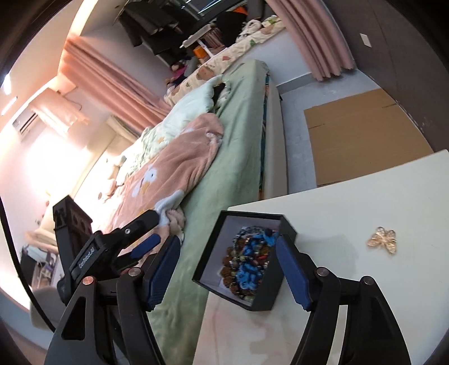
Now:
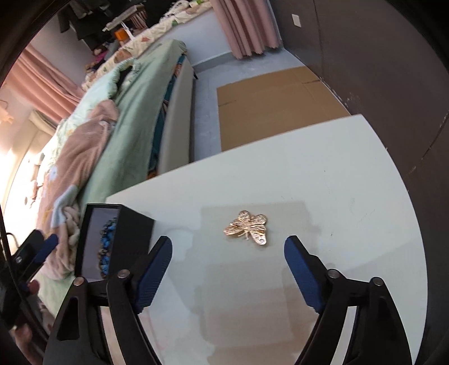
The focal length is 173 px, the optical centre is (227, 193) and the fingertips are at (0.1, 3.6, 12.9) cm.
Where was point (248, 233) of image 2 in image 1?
[384, 245]
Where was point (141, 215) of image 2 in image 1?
[291, 227]
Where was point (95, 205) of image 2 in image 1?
[230, 213]
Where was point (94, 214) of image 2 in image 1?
[226, 222]
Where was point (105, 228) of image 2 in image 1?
[238, 237]
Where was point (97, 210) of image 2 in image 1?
[229, 218]
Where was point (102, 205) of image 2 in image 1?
[243, 213]
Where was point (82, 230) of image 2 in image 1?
[212, 235]
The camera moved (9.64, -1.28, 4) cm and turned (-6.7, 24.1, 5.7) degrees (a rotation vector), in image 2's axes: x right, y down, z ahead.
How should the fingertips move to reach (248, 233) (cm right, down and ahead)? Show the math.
Match in image 1: (384, 245)
Lens distortion: too large to triangulate
Depth ≈ 16.1 cm
Right of the camera = (x - centre x) × depth / focal length = (248 - 227) × 16.1 / 173 = 2.0 cm
Down from the camera = (y - centre y) × depth / focal length = (233 - 193) × 16.1 / 173 = 3.7 cm
From the fingertips = (right, down, depth) - fingertips = (2.0, 3.7, 16.1) - (0.1, 3.6, 12.9) = (1.9, 0.1, 3.2) cm
Between the fingers? no
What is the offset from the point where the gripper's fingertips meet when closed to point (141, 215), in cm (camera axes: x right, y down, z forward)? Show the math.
Match in image 1: (291, 227)
Lens distortion: too large to triangulate
Depth ≈ 18.8 cm
Right of the camera ≈ -10.3 cm
Down from the camera ≈ 2.6 cm
From the fingertips = (right, down, depth) - fingertips = (-10.3, 2.6, 18.8) - (0.1, 3.6, 12.9) = (-10.4, -1.0, 5.9) cm
Between the fingers? no
